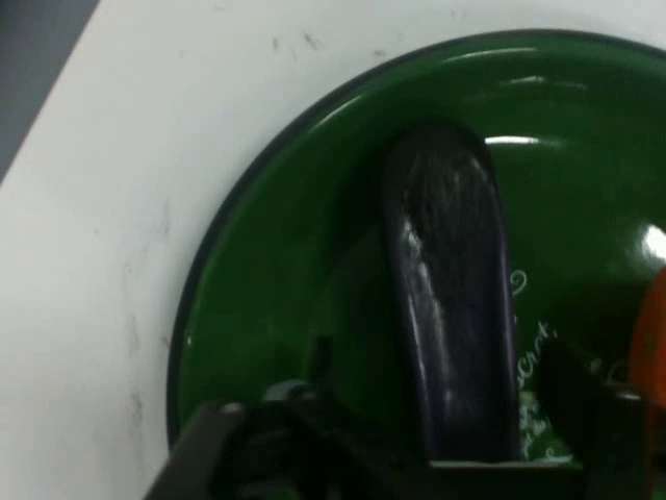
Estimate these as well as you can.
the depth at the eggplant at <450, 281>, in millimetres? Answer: approximately 191 mm
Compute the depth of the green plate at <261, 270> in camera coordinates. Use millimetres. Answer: approximately 218 mm
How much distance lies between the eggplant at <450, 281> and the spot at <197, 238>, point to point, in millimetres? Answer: approximately 96 mm
